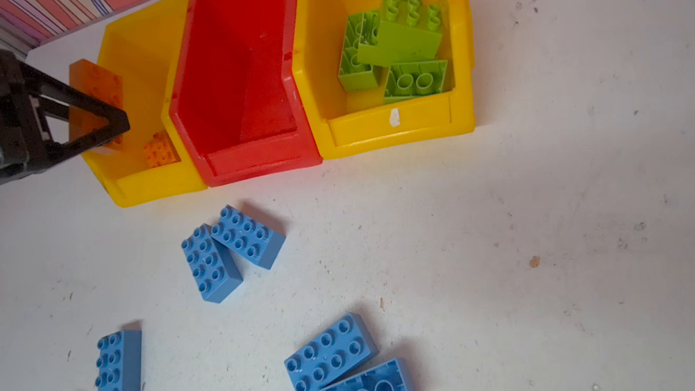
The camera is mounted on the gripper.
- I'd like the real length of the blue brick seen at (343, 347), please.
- Approx. 6.6 centimeters.
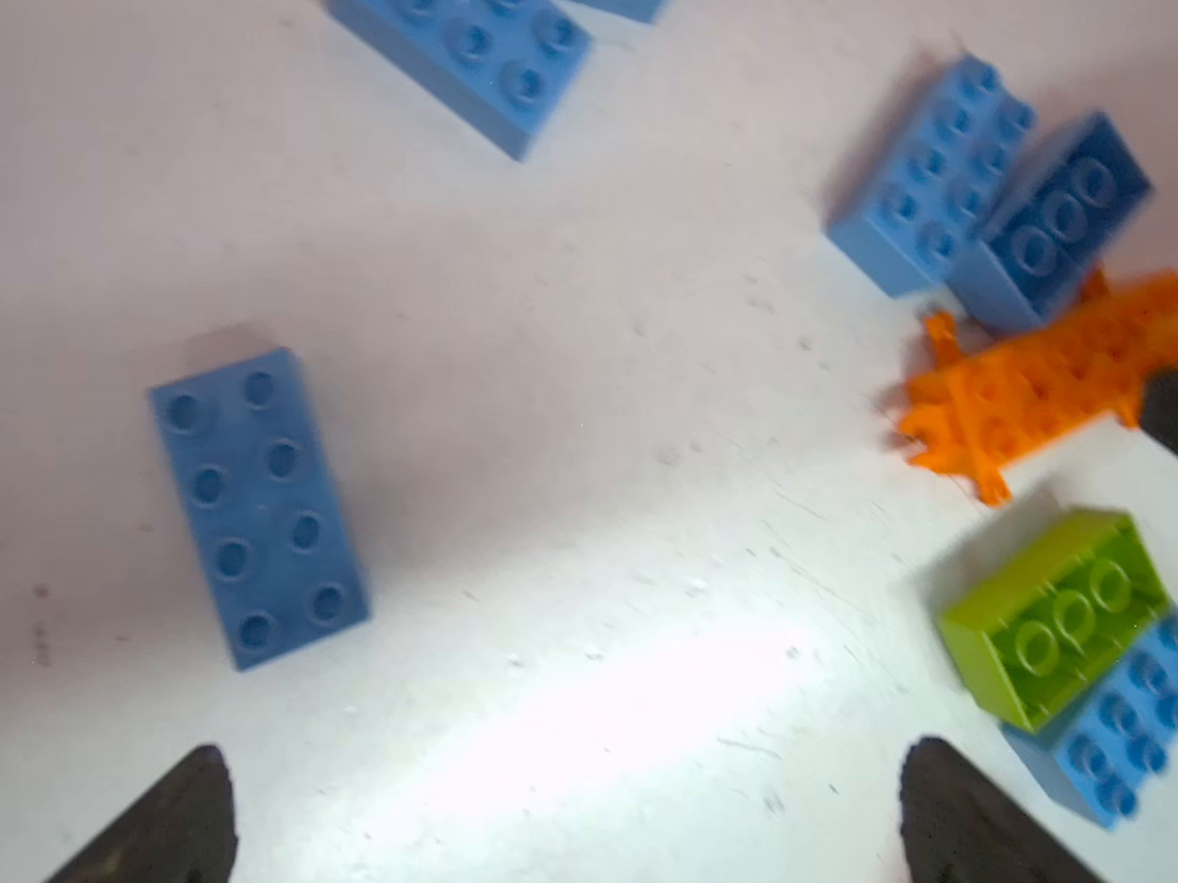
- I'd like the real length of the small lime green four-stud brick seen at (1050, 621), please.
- Approx. 6.9 centimeters.
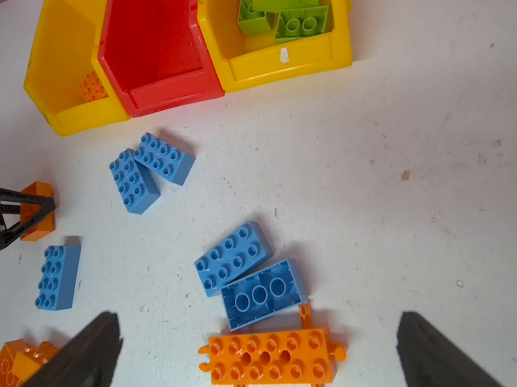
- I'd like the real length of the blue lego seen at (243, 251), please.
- Approx. 6.7 centimeters.
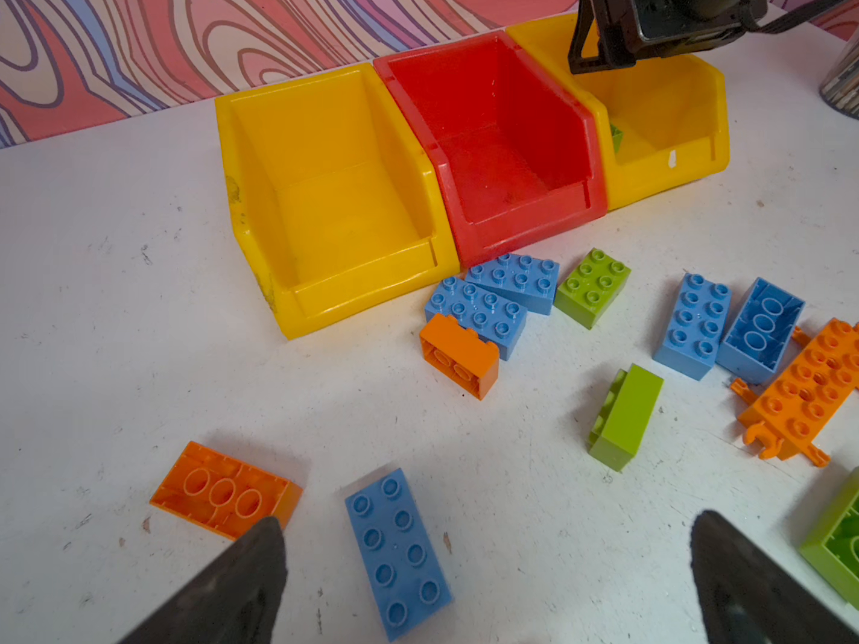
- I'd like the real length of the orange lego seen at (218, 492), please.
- Approx. 7.1 centimeters.
